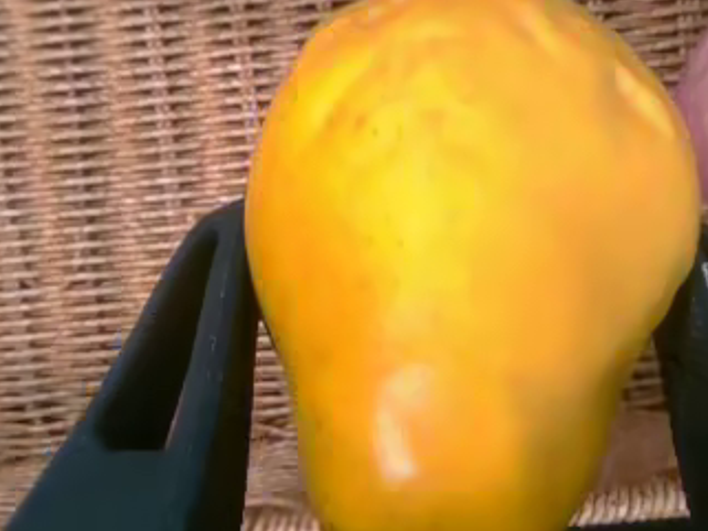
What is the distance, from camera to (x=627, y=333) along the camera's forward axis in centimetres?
9.4

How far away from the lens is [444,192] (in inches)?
3.35

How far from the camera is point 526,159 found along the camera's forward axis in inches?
3.40

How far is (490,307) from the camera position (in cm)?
8.5

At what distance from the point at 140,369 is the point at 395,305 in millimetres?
38

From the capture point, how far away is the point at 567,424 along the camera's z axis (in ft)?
0.29

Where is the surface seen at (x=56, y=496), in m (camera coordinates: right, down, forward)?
(-0.033, 0.026, 0.083)

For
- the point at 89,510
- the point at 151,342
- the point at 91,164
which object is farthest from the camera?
the point at 91,164

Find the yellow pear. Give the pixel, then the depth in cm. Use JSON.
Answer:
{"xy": [470, 276], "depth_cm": 8.5}

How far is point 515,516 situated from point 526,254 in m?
0.03

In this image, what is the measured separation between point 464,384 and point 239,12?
0.18 meters

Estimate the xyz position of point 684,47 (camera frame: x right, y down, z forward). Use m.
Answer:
(0.106, -0.070, 0.222)

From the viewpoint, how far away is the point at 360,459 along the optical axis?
89 mm

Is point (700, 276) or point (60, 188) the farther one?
point (60, 188)

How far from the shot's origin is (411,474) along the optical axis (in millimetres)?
86

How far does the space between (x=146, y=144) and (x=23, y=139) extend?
42mm

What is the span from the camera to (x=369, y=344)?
88 millimetres

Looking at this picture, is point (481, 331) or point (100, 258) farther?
point (100, 258)
